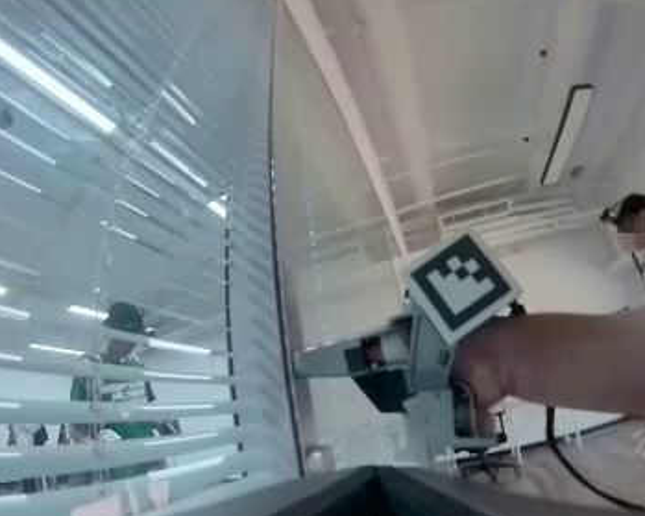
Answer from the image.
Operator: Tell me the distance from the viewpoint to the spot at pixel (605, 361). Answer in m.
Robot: 0.13
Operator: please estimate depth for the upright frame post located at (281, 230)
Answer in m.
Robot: 0.36
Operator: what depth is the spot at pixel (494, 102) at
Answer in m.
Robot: 2.25
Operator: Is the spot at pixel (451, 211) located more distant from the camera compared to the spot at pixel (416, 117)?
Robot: yep
